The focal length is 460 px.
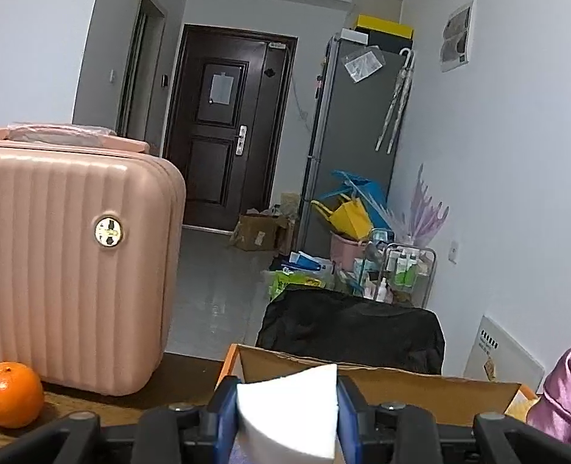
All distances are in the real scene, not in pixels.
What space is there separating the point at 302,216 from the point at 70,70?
70.74 inches

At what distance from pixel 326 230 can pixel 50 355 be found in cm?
266.4

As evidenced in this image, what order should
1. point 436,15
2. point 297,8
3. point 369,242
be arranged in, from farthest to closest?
point 297,8 > point 436,15 > point 369,242

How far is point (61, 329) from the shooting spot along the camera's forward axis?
15.27 inches

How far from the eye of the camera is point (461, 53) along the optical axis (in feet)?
6.53

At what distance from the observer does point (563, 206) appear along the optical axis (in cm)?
112.2

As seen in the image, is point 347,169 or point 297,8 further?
point 297,8

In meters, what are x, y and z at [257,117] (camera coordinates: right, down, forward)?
(-0.296, -1.208, 4.683)

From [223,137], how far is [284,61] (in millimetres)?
1032

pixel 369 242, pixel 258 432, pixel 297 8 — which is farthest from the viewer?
pixel 297 8

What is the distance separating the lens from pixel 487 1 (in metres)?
1.75

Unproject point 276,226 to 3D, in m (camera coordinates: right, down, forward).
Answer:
(-0.084, -0.050, 4.357)

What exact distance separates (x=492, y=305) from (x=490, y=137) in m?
0.67

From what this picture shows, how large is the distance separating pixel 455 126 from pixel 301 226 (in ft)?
4.53

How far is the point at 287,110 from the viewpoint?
467.3 cm

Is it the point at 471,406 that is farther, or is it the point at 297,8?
the point at 297,8

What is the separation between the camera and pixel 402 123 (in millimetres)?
2954

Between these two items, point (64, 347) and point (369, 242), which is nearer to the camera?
point (64, 347)

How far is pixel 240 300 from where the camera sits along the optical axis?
307.7 cm

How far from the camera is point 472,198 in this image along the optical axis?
1.75 meters

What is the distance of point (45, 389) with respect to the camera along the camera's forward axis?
16.04 inches

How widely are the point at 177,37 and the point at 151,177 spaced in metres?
4.61

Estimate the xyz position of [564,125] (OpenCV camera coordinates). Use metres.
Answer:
(0.825, -0.336, 1.151)
